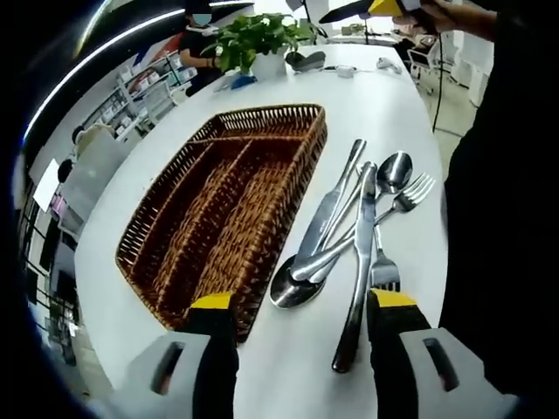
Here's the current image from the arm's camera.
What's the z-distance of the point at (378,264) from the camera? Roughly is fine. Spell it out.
one hundred sixty-four millimetres

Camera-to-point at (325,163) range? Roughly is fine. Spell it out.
two hundred fifty-two millimetres

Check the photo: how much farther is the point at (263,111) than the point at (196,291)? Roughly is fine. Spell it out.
one hundred seventeen millimetres

